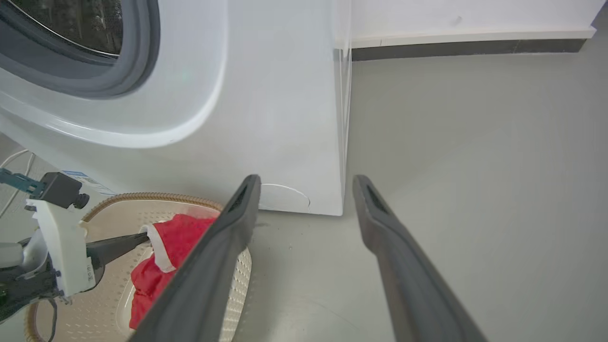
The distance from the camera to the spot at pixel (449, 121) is 56.8 cm.
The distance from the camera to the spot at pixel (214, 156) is 33.9 cm.
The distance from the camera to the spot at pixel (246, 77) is 21.8 cm.
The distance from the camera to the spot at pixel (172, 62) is 24.3 cm.
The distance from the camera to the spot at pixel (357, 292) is 39.3 cm.
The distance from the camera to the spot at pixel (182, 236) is 37.6 cm.
